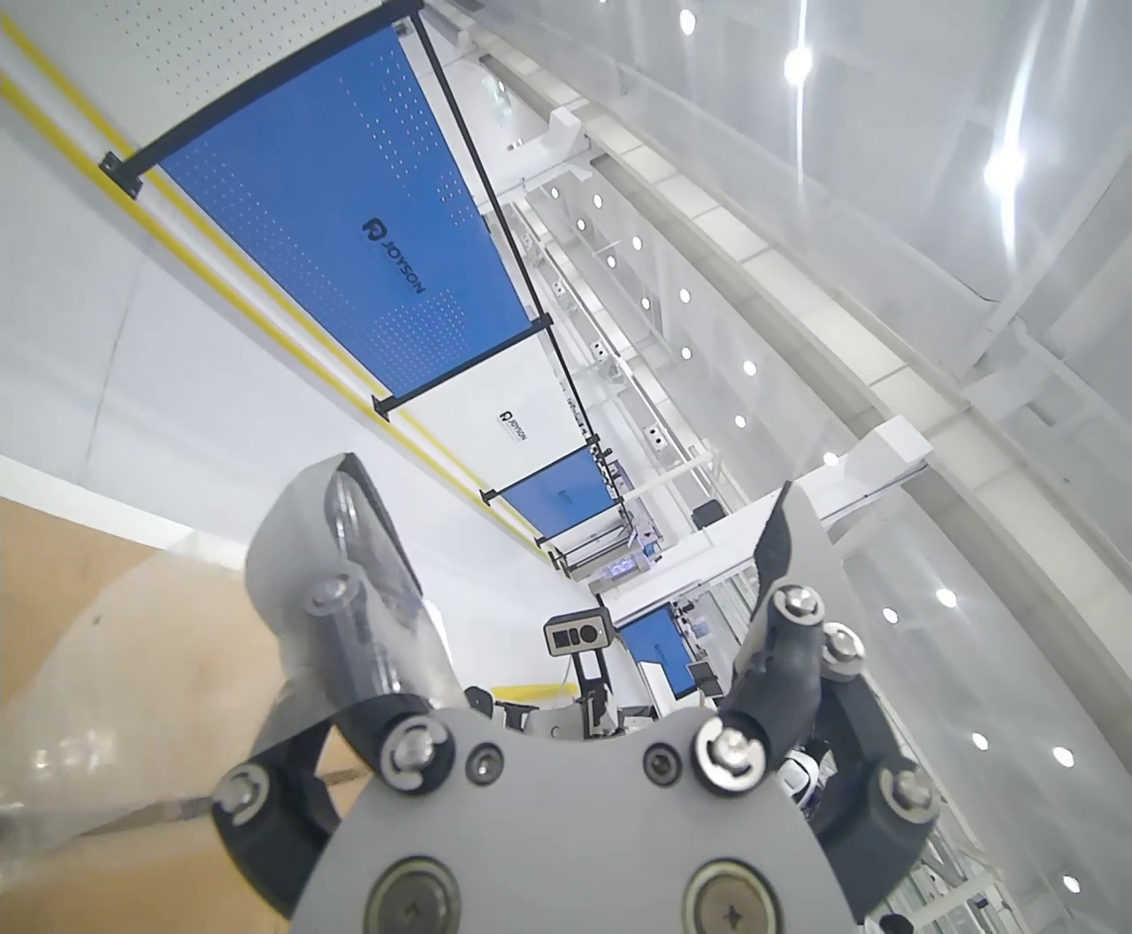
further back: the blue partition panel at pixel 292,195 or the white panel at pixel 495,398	the white panel
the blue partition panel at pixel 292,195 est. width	0.94 m
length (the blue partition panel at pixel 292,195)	1.40 m
